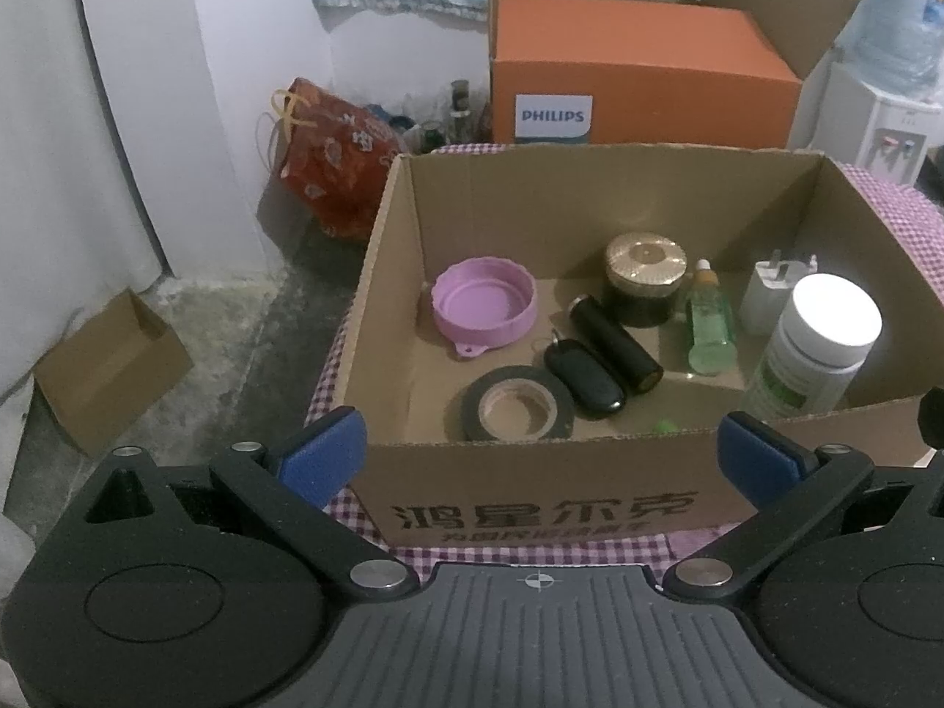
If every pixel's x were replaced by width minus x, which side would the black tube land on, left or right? left
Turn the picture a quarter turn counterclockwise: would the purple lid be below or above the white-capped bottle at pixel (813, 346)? below
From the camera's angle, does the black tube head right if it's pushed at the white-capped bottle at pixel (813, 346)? yes
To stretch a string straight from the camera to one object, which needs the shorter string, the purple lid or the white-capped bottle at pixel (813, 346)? the white-capped bottle
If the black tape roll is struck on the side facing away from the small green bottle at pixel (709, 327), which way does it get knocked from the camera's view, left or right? right
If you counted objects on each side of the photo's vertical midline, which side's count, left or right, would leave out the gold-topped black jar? left
